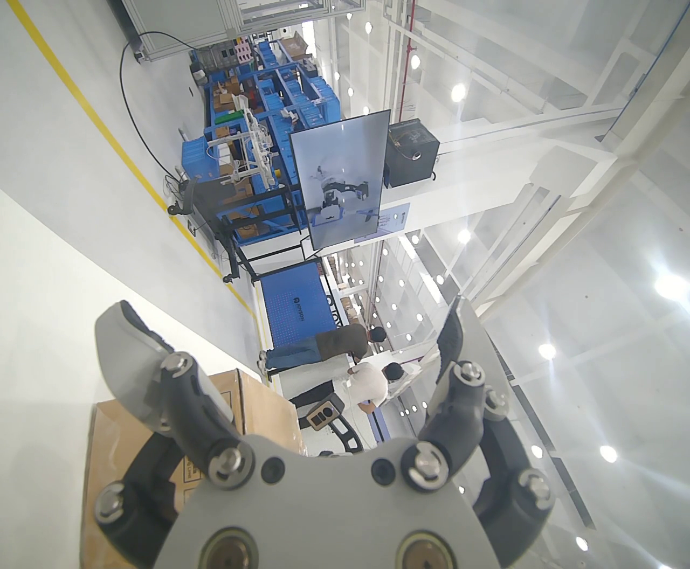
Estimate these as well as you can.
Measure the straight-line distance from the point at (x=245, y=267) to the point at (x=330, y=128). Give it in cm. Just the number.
228.3
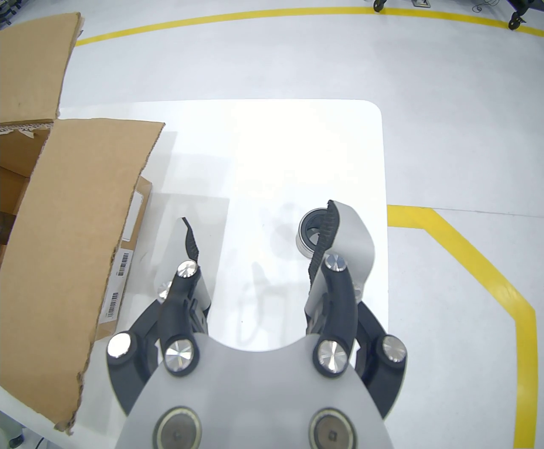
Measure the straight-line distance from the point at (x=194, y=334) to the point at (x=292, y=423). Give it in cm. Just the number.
3.7
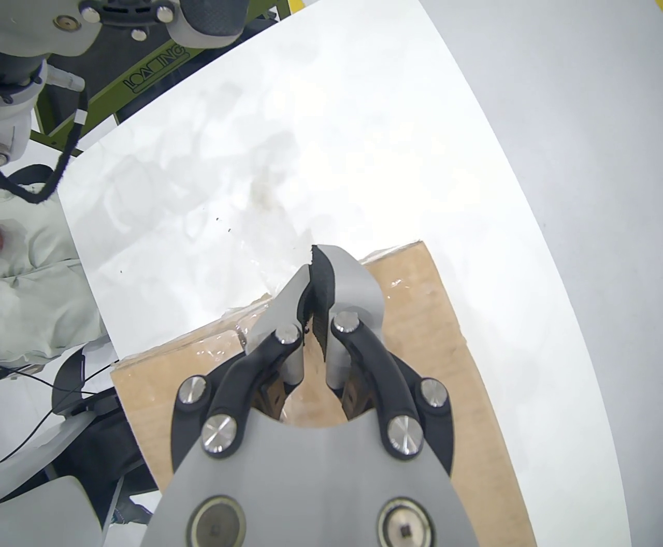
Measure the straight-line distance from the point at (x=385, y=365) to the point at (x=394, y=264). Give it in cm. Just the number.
7.5
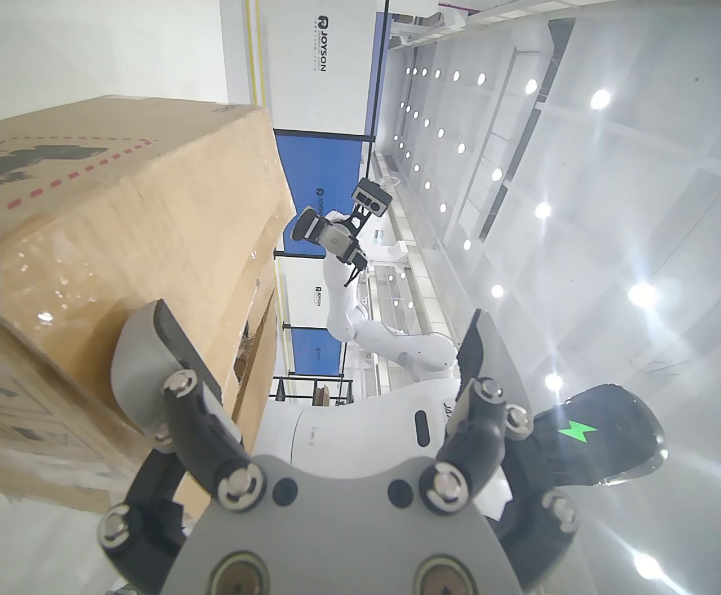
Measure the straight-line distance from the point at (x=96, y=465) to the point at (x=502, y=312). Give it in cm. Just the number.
619.5
